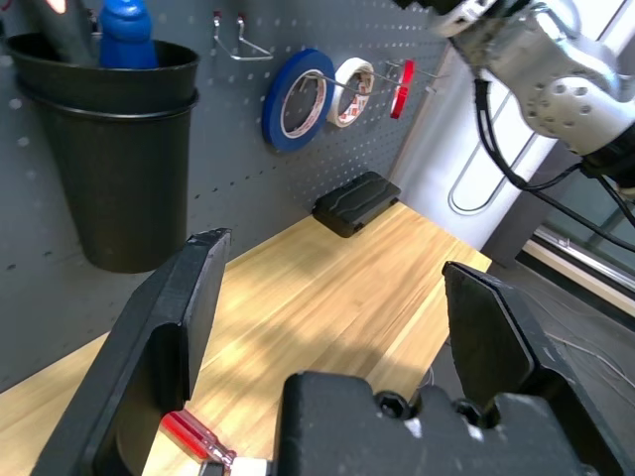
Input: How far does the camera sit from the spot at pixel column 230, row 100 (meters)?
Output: Roughly 0.360 m from the viewpoint.
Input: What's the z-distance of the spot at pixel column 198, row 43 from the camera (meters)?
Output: Looks like 0.301 m.
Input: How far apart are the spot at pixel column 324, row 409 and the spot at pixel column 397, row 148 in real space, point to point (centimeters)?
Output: I'd say 83.3 cm.
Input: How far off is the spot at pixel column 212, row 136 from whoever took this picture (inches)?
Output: Around 14.5 in.
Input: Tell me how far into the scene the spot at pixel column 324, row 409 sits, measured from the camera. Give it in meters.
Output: Its depth is about 0.059 m.
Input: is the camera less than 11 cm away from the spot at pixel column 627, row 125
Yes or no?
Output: no
